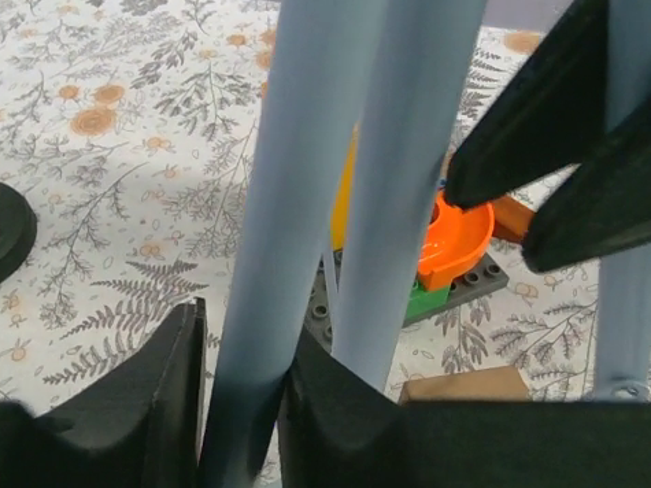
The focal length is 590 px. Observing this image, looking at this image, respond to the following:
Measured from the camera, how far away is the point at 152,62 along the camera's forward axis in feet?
1.80

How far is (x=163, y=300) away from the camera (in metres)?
0.37

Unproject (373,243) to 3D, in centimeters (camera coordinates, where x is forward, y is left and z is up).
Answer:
(11.8, -0.9, 0.0)

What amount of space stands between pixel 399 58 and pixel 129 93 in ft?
1.54

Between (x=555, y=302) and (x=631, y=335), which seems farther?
(x=555, y=302)

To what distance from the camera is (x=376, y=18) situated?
0.08 metres

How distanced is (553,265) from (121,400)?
0.08m

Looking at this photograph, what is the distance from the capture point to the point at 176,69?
54.2cm

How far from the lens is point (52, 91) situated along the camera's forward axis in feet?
1.69

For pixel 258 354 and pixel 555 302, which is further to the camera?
pixel 555 302

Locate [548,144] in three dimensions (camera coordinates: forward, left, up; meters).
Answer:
(0.121, -0.043, 0.019)

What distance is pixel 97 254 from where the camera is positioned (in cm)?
39.0

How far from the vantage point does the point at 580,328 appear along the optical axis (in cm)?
37.4

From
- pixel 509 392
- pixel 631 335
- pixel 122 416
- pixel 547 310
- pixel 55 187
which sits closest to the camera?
pixel 122 416

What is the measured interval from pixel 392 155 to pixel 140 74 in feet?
1.59

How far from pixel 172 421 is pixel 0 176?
0.43 m

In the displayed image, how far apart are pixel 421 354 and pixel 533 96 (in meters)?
0.26

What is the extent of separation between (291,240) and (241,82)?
46.8 centimetres

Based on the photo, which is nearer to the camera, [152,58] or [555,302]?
[555,302]

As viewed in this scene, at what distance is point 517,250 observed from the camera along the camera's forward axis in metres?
0.41

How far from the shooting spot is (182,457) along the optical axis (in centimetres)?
8.7

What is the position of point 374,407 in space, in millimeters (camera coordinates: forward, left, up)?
(84, -6, -23)

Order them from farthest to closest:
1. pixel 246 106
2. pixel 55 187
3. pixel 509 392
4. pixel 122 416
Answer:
pixel 246 106 → pixel 55 187 → pixel 509 392 → pixel 122 416
